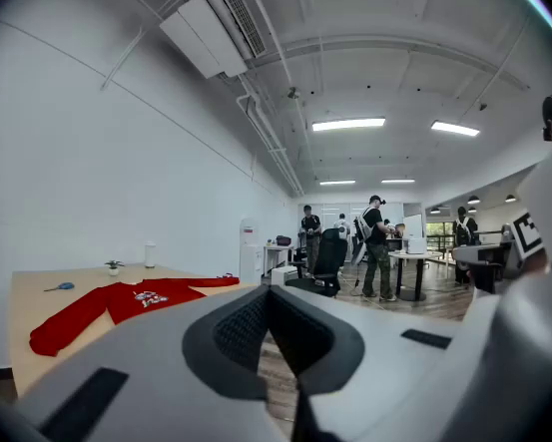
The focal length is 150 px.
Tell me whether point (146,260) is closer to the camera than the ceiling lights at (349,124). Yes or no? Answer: yes
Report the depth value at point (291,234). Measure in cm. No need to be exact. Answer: 557 cm
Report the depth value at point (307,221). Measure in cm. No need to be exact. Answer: 377 cm
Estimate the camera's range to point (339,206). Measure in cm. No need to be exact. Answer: 532 cm
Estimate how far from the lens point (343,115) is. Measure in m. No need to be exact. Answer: 2.79 m
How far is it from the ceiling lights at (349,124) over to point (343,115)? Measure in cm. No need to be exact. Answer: 114 cm
